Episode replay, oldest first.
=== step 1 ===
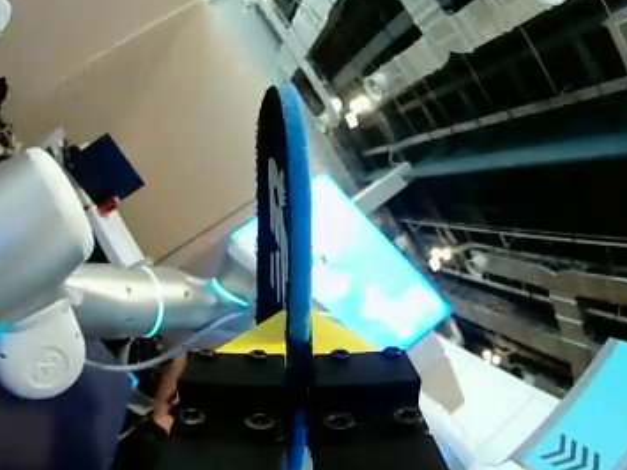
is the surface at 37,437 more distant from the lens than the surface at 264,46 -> no
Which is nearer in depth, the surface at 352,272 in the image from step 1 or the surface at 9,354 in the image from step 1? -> The surface at 9,354 in the image from step 1 is closer.
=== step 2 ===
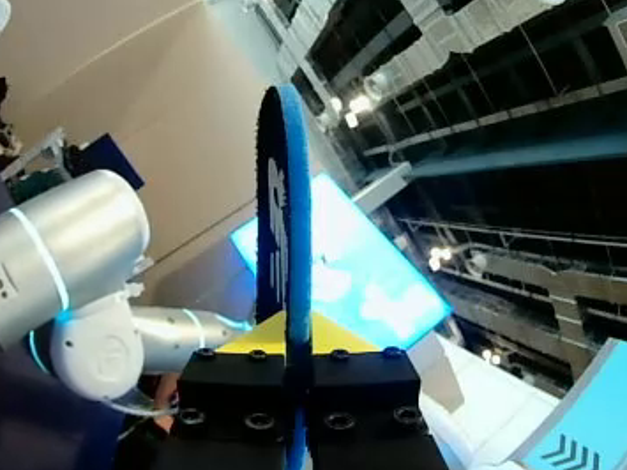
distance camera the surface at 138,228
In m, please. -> About 0.32 m.
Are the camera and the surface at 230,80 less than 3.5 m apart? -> yes
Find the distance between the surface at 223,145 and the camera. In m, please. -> The depth is 2.21 m.
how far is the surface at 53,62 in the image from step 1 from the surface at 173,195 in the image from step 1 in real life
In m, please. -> Around 1.29 m, point to point.
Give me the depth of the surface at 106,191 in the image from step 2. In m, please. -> Around 0.30 m.
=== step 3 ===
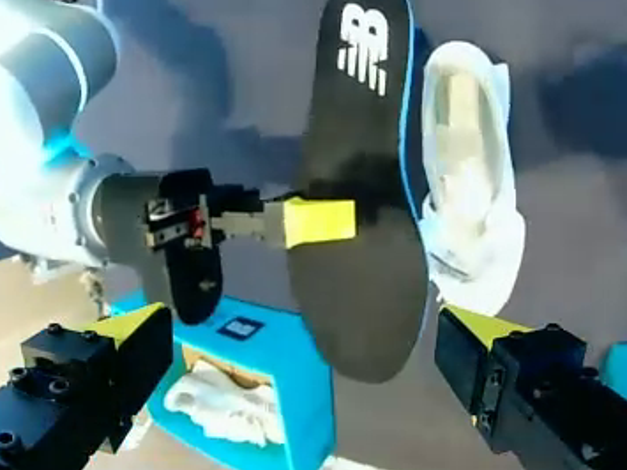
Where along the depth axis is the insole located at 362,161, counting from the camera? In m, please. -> The camera is 0.21 m from the insole located at 362,161.
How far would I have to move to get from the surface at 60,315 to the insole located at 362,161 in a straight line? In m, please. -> Approximately 2.70 m.
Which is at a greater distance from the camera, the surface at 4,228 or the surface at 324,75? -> Farther: the surface at 4,228
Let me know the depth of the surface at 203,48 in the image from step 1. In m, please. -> 2.21 m or so.
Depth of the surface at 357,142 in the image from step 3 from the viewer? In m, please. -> That's 0.20 m.
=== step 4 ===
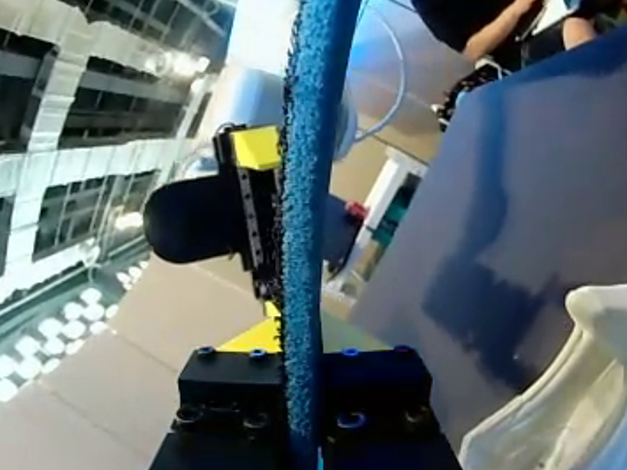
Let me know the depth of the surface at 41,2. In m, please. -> The camera is 2.75 m from the surface at 41,2.
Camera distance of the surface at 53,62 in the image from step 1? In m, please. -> Maybe 1.87 m.
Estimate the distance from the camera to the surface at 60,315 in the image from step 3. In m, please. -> Roughly 2.14 m from the viewpoint.
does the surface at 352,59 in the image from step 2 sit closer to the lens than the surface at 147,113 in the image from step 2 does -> no
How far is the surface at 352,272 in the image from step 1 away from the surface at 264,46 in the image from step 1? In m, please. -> I get 6.98 m.
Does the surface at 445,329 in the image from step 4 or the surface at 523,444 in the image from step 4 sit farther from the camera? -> The surface at 445,329 in the image from step 4 is the more distant one.
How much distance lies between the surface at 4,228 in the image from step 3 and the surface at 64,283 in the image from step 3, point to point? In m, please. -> I get 2.32 m.
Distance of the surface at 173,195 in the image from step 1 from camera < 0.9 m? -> no
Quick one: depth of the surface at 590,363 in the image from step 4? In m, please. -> Somewhere near 0.16 m.
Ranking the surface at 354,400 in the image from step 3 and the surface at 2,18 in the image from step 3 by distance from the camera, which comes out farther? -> The more distant is the surface at 354,400 in the image from step 3.
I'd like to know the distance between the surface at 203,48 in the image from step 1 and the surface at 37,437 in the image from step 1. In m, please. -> Just about 2.41 m.
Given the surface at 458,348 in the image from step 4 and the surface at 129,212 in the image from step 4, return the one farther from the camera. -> The surface at 129,212 in the image from step 4 is further.
